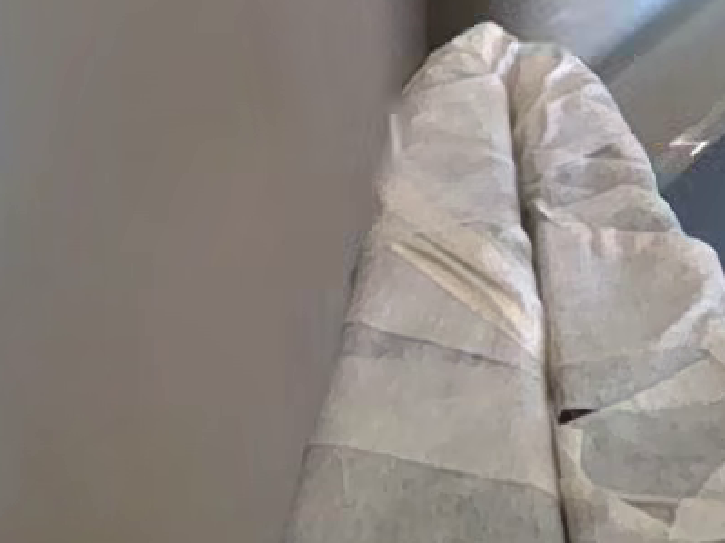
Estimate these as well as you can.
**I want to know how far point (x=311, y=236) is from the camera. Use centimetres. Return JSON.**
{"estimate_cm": 44.6}

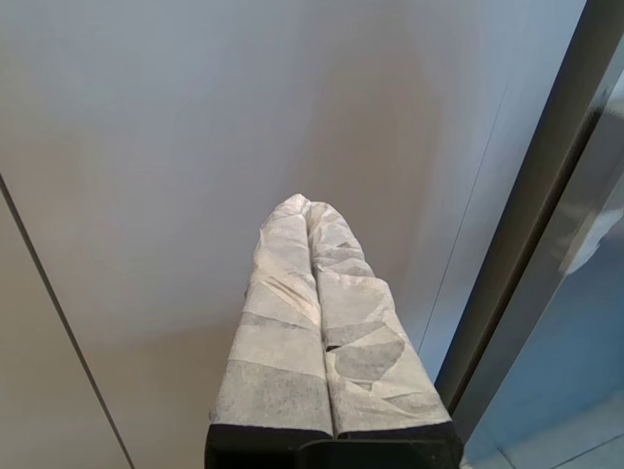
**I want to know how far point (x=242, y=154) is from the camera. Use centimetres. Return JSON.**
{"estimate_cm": 38.0}

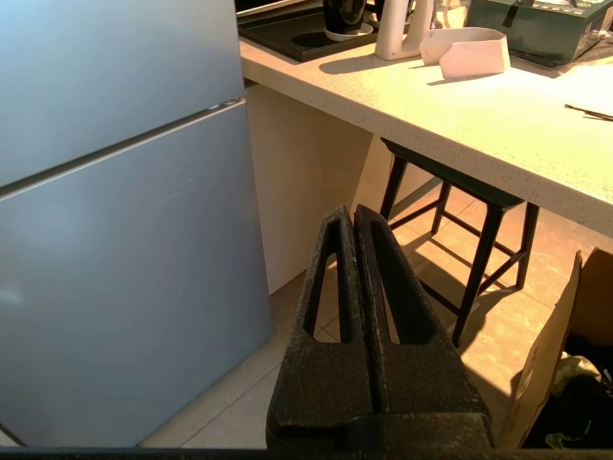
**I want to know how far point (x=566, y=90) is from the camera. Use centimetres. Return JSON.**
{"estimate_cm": 64.1}

